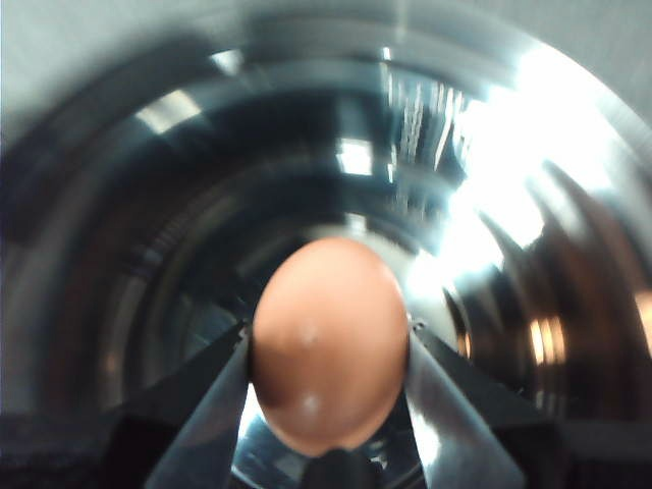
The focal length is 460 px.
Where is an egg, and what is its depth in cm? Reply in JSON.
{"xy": [329, 345], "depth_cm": 10.4}
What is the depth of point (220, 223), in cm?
20.5
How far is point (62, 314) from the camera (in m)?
0.163
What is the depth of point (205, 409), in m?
0.087
